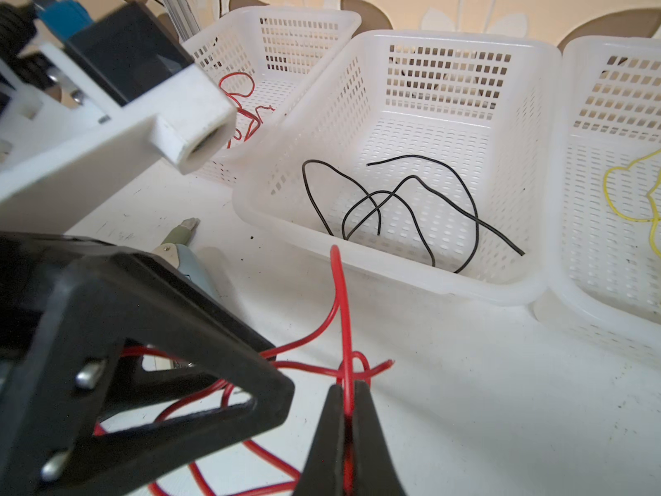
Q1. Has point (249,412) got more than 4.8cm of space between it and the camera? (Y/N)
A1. Y

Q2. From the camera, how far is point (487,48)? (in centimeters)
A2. 34.2cm

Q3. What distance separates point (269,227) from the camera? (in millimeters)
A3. 232mm

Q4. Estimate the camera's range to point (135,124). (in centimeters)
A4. 9.5cm

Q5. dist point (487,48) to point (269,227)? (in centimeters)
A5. 35.6cm

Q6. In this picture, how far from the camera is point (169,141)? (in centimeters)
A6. 10.2cm

